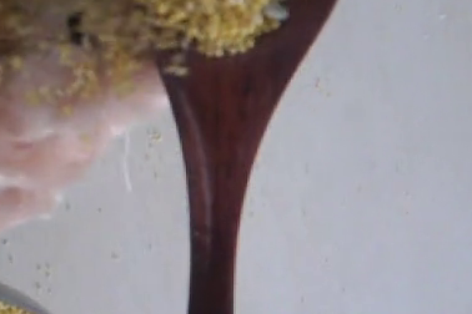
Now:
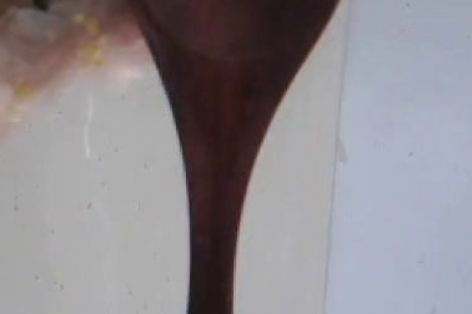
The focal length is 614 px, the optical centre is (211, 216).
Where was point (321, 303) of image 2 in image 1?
out of view
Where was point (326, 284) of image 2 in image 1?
out of view
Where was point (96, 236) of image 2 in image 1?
[262, 244]
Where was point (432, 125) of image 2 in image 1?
out of view
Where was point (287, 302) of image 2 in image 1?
out of view
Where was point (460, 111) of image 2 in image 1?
out of view
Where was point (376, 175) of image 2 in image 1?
out of view
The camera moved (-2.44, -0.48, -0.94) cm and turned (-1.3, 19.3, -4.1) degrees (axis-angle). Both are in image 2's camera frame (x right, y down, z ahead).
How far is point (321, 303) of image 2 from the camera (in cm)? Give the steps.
Match in image 1: out of view, so can't triangulate
Estimated depth ≈ 63.2 cm
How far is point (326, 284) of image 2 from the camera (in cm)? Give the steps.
Match in image 1: out of view, so can't triangulate
Estimated depth ≈ 63.3 cm
